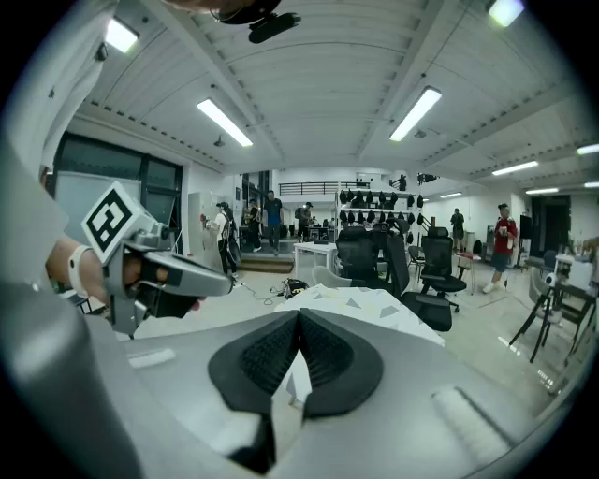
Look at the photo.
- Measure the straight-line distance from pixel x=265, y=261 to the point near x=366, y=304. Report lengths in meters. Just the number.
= 3.10
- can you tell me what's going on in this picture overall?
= it's a big, bright indoor workspace seen through a fisheye lens, with gripper jaws up close at the bottom. there are tables, dark office chairs and a rack of dark items further back. several people are standing or walking around the room.
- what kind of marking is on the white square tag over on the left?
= a black and white square code
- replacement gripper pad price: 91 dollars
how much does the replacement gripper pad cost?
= 91 dollars
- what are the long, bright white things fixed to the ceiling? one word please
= lights
